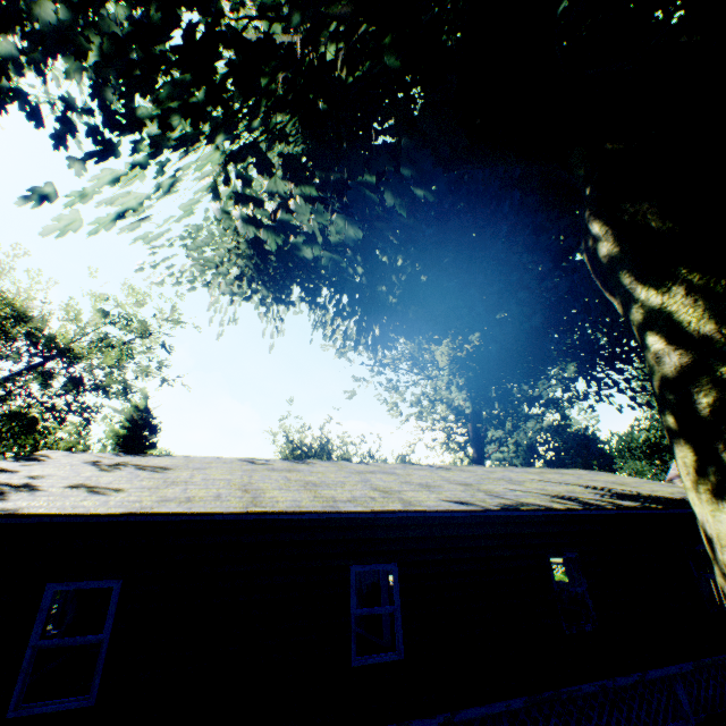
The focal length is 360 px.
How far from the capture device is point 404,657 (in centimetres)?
691

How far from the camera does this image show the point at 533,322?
7699mm

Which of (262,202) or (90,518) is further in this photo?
(262,202)

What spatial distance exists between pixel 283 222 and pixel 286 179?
436cm

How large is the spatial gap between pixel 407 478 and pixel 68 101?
10.2 m

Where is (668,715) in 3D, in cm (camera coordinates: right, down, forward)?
(690, 795, 820)

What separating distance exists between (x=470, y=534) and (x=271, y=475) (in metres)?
5.03

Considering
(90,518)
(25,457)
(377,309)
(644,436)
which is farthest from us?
(644,436)

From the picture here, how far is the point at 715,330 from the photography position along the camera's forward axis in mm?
3533

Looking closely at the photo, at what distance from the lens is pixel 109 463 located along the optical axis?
939 cm

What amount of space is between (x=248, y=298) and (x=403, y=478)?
23.0 ft

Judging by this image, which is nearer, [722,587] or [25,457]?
[722,587]

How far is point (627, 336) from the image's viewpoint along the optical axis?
10.4 m

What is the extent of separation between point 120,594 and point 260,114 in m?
8.01

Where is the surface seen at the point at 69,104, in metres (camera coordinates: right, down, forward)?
(-3.42, -3.01, 4.24)

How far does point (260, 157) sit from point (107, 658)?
852cm

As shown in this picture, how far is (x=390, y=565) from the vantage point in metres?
7.54

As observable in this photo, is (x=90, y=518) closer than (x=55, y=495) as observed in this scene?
Yes

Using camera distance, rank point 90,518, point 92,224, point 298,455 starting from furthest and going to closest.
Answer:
point 298,455 → point 92,224 → point 90,518

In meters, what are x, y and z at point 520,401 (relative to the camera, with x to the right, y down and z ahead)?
(12.15, 2.94, 28.06)

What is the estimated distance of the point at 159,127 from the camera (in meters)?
4.20

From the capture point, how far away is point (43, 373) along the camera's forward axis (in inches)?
760

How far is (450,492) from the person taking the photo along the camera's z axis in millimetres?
8812
